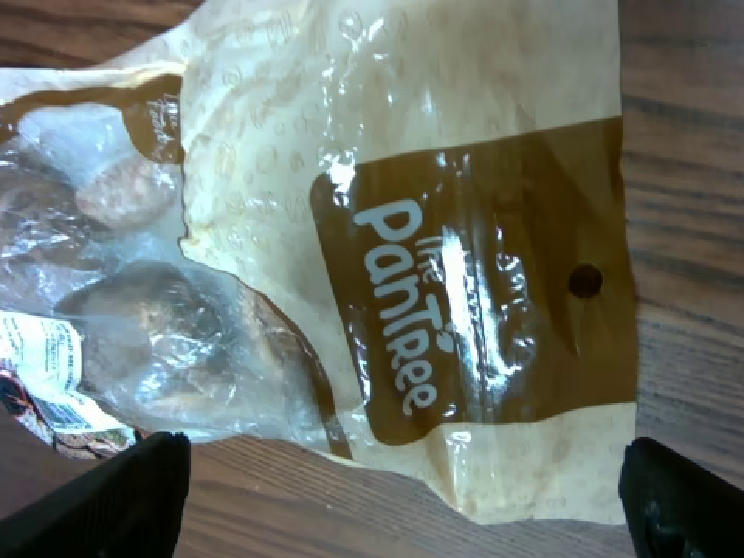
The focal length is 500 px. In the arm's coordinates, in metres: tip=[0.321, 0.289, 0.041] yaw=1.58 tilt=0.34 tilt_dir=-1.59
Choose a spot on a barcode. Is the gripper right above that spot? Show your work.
Barcode: pixel (62, 419)
Where the gripper would land: (446, 382)
Error right in the image ≈ -0.137 m
Error up in the image ≈ -0.046 m
Image right, in the arm's axes = (cos(yaw), sin(yaw)) = (cos(1.58), sin(1.58)) = (-0.009, 1.000)
Image up, in the arm's axes = (-sin(yaw), cos(yaw)) = (-1.000, -0.009)
Move = error right × image right + error up × image up = -0.137 × (-0.009, 1.000) + (-0.046) × (-1.000, -0.009) = (0.047, -0.137) m
Goal = tip + move = (0.321, 0.289) + (0.047, -0.137) = (0.368, 0.152) m
Length of the move = √(0.047² + (-0.137)²) = 0.145 m
Lined up (within 0.02 m)? 0.145 ≥ 0.02, so no
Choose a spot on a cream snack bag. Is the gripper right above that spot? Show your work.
Cream snack bag: pixel (397, 129)
Where the gripper would land: (446, 382)
Error right in the image ≈ -0.011 m
Error up in the image ≈ 0.057 m
Image right, in the arm's axes = (cos(yaw), sin(yaw)) = (cos(1.58), sin(1.58)) = (-0.009, 1.000)
Image up, in the arm's axes = (-sin(yaw), cos(yaw)) = (-1.000, -0.009)
Move = error right × image right + error up × image up = -0.011 × (-0.009, 1.000) + 0.057 × (-1.000, -0.009) = (-0.057, -0.012) m
Goal = tip + move = (0.321, 0.289) + (-0.057, -0.012) = (0.264, 0.277) m
Length of the move = √((-0.057)² + (-0.012)²) = 0.058 m
Lined up (within 0.02 m)? 0.058 ≥ 0.02, so no
